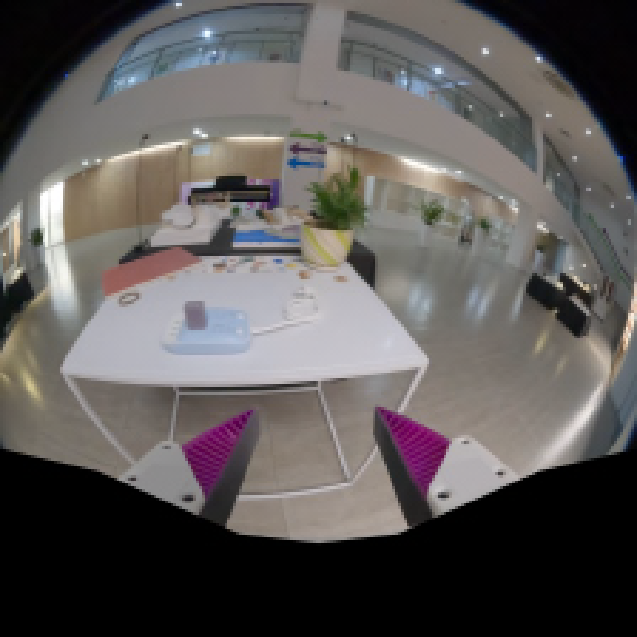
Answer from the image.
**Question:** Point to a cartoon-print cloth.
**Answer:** not in view

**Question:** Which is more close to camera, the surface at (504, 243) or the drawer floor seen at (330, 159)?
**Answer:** not in the image

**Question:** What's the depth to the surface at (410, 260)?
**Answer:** around 3916 mm

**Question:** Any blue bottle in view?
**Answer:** no

